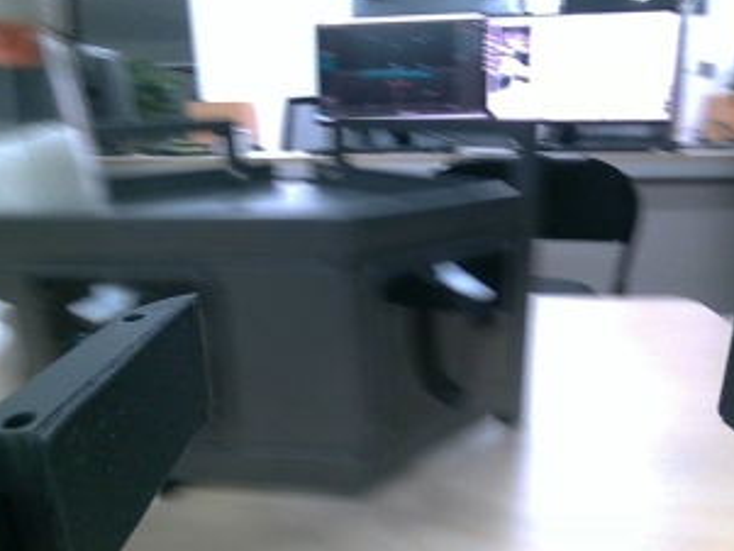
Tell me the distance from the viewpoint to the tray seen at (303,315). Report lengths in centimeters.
about 18.5 centimeters
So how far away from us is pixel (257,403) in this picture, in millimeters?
about 199 millimeters
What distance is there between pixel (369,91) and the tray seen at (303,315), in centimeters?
about 181.2 centimeters
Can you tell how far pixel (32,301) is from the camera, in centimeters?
about 21.4 centimeters
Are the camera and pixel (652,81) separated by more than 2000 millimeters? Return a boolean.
false
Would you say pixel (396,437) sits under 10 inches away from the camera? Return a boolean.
true
